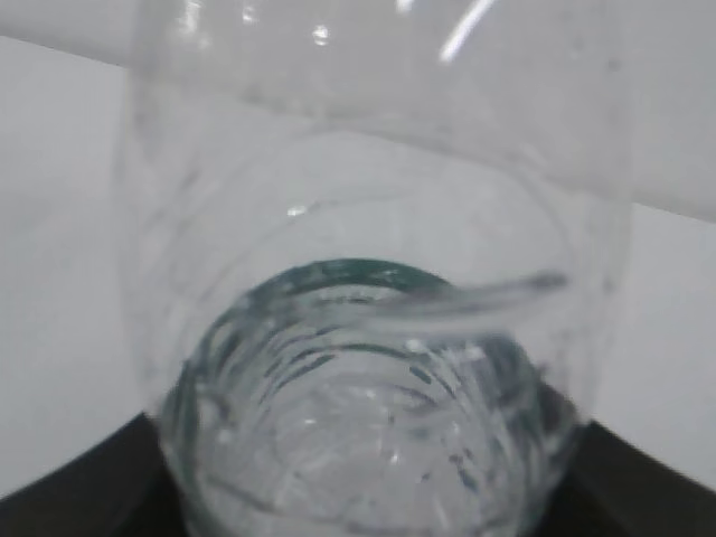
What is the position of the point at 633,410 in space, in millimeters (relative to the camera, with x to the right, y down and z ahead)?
(123, 73, 249)

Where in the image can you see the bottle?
[369,336]

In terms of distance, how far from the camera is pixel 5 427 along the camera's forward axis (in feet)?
0.720

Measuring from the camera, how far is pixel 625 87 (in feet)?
1.214

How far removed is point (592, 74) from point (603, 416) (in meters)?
0.231

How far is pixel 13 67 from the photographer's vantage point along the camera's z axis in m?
0.529

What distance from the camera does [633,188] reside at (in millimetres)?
408

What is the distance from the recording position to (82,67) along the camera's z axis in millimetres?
542

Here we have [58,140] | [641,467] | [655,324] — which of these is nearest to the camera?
[641,467]

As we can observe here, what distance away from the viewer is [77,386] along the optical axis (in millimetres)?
238

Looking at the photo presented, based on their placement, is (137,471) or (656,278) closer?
(137,471)

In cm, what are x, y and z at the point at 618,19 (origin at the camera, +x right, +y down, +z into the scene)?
(16.5, -14.6, 35.4)

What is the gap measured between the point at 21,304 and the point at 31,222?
78 mm

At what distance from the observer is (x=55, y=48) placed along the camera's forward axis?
57.7 centimetres

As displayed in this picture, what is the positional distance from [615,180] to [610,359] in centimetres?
16.0

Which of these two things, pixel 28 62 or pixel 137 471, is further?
pixel 28 62

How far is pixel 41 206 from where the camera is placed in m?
0.347

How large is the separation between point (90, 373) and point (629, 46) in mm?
367
